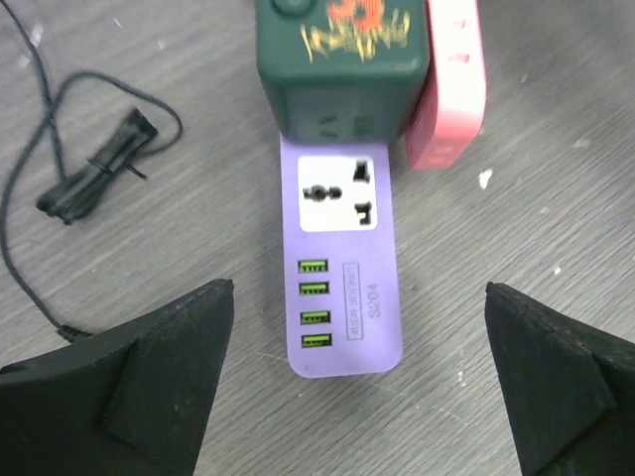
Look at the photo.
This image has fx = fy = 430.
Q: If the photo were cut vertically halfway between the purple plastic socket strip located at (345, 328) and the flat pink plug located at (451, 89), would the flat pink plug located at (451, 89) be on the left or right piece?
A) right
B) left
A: A) right
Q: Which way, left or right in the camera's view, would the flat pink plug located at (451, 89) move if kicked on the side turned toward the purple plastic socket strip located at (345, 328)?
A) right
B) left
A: A) right
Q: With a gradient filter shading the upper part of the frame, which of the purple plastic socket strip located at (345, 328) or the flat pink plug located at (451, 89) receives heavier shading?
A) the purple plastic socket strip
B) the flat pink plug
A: B) the flat pink plug
